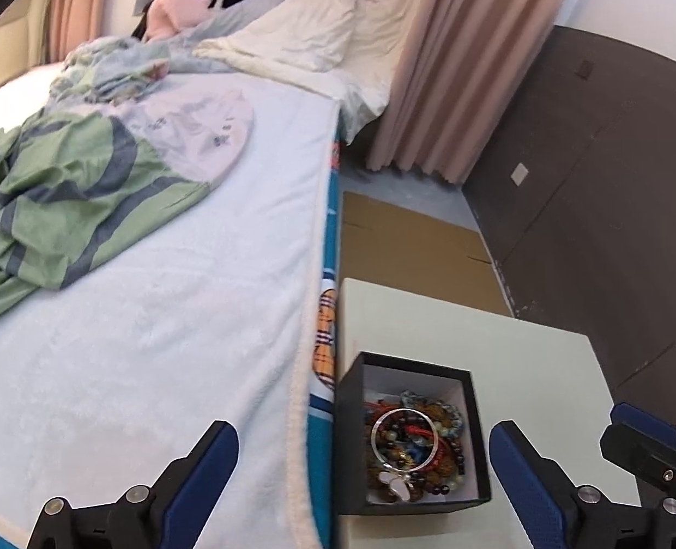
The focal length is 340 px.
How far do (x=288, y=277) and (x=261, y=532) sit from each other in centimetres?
25.1

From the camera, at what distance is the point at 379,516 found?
0.682ft

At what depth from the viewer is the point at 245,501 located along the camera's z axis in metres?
0.19

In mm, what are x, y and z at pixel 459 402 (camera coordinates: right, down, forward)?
(103, 106, 255)

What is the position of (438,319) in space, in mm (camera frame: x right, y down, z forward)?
(119, 52, 385)

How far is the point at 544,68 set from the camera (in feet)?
3.88

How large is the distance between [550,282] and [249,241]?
1.05 meters

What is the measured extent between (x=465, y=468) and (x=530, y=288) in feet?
3.60

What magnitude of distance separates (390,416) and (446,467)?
0.06 metres

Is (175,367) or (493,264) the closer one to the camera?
(175,367)

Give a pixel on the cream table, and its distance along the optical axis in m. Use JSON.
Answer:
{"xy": [534, 355], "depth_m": 0.391}

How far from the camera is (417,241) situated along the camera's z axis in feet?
4.34

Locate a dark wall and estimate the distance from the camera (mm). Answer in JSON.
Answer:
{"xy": [632, 197], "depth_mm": 702}

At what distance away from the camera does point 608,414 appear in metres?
0.35

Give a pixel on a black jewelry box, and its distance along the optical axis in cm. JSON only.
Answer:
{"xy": [460, 382], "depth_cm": 26.1}

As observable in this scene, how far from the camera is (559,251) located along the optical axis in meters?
1.00

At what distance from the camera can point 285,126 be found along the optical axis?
2.243 ft

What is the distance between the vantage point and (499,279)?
1.31 meters

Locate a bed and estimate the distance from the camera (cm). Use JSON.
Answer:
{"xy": [169, 306], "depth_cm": 29.3}

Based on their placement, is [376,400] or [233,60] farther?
[233,60]

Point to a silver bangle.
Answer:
(404,438)

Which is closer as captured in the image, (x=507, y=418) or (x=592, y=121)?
(x=507, y=418)
